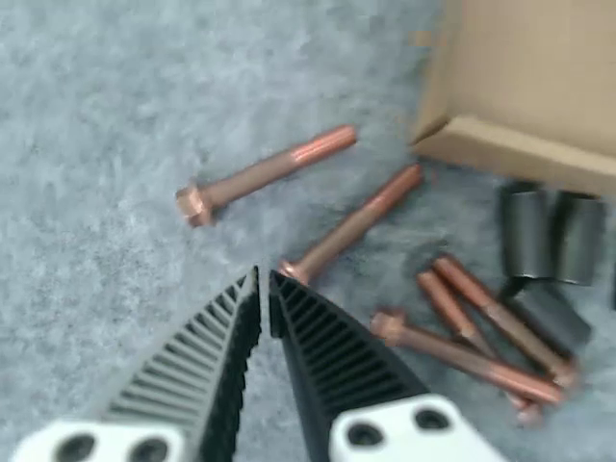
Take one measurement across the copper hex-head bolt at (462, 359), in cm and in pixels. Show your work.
Real span: about 7.3 cm
Endpoints: (373, 316), (555, 404)
Span in the image = sqrt((555 - 373)^2 + (404 - 316)^2) = 202 px
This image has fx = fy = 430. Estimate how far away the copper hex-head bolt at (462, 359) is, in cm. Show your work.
Distance from the camera = focal length * real span / span in the image = 430 * 7.3 / 202 = 15.5 cm
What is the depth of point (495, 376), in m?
0.160
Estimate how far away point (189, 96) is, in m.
0.161
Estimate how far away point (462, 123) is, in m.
0.136
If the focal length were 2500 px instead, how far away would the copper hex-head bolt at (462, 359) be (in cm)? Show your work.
Distance from the camera = focal length * real span / span in the image = 2500 * 7.3 / 202 = 90.3 cm
